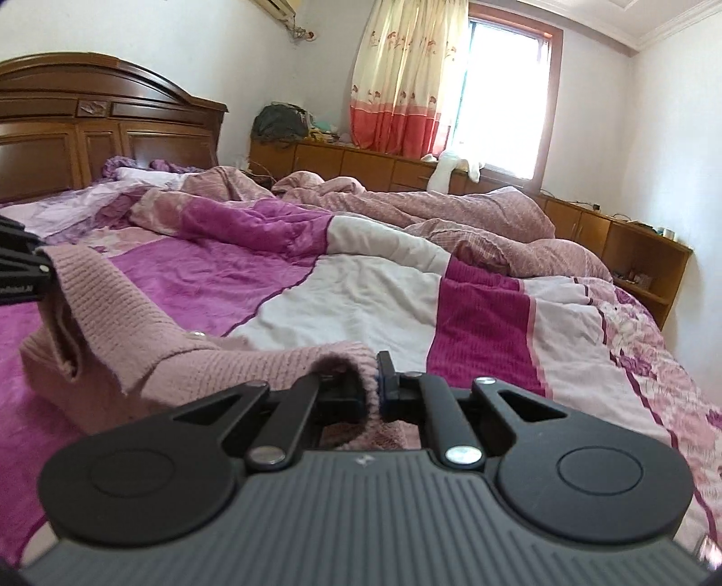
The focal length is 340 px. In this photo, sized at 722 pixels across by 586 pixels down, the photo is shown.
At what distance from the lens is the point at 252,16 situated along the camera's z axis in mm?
1754

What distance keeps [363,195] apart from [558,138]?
2.09m

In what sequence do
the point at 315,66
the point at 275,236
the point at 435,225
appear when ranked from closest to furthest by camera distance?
the point at 275,236 → the point at 435,225 → the point at 315,66

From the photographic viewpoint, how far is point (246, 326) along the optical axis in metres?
0.47

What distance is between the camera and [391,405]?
0.302 feet

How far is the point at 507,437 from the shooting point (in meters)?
0.06

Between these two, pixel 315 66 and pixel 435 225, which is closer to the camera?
pixel 435 225

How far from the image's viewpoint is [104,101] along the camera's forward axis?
0.98 m

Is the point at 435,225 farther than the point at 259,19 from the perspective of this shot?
No

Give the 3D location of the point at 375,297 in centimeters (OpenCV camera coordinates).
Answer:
(1.6, 3.3, 61.2)

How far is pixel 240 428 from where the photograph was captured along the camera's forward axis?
69 mm

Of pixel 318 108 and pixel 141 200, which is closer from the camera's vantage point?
pixel 141 200

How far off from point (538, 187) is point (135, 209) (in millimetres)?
2660

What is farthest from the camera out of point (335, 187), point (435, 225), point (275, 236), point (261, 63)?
point (261, 63)

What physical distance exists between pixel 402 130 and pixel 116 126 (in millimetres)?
1909

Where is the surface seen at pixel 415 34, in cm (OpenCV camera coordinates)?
(38.5, -192.1, 210.0)

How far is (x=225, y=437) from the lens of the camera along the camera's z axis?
61 millimetres

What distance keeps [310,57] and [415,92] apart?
3.417 ft

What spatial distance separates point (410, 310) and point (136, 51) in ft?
5.69

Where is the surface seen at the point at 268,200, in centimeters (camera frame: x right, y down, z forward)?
(-26.8, -21.5, 87.7)

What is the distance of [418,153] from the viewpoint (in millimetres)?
2315

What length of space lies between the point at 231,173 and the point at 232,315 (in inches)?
28.04

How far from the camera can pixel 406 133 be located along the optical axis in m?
2.31
